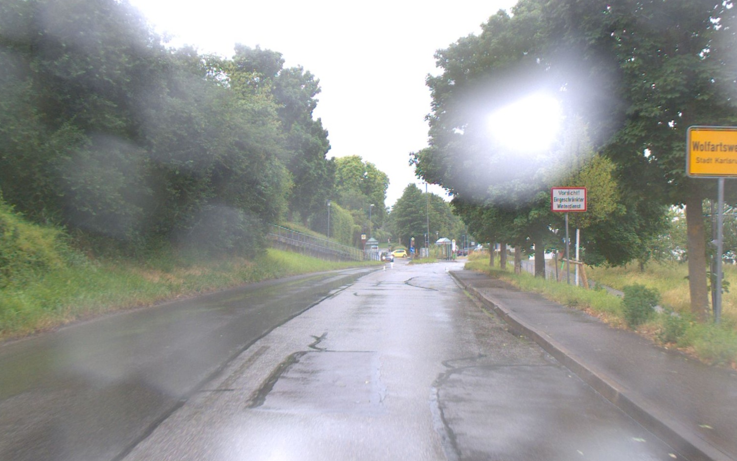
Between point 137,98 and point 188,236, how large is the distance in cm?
732

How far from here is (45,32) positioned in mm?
16933

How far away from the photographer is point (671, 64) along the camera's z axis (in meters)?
11.9

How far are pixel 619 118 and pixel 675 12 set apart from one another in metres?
2.89

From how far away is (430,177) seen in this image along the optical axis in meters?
33.3

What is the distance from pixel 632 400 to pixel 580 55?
26.7 ft

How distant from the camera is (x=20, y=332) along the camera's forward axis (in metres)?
10.7

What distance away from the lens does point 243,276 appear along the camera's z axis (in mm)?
25537

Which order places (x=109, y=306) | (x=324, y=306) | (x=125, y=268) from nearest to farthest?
(x=109, y=306) → (x=324, y=306) → (x=125, y=268)

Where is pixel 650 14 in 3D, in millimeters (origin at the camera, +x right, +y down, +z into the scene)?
(4370, -3185, 12093)

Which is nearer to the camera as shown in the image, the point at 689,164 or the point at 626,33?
the point at 689,164

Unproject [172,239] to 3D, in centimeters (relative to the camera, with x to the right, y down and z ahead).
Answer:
(-595, 25, 2410)

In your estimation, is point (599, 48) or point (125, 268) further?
point (125, 268)

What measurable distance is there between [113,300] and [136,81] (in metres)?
6.13

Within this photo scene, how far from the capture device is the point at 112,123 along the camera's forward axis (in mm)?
17592

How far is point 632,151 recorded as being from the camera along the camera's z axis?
43.1ft

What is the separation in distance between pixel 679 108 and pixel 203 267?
15676 millimetres

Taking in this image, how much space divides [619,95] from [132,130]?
1064 cm

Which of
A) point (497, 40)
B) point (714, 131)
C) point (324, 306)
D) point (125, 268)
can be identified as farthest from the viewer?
point (497, 40)

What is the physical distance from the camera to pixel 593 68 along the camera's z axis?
13.4 m

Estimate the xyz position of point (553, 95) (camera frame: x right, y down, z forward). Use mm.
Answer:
(6783, -4734, 28788)

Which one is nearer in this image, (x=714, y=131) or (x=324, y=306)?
(x=714, y=131)

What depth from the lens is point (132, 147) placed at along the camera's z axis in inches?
709
